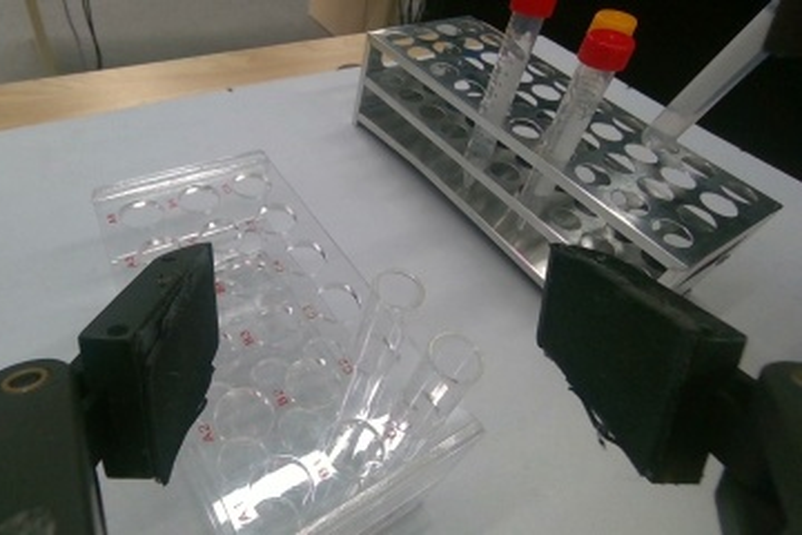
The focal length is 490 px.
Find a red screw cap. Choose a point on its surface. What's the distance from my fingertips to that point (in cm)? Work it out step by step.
Where the fingertips would meet: pixel (372, 276), depth ≈ 11.2 cm
Red screw cap: pixel (607, 50), depth ≈ 21.0 cm
Forward = object depth - fingertip depth = 21.0 - 11.2 = 9.8 cm
Right of the fingertips ≈ 11.1 cm
Down from the fingertips ≈ -9.7 cm
Straight-line distance = sqrt(forward^2 + right^2 + down^2) = sqrt(9.8^2 + 11.1^2 + (-9.7)^2) = 17.7 cm
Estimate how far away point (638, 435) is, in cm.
7.5
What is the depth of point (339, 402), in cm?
15.2
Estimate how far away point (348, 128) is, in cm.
38.3
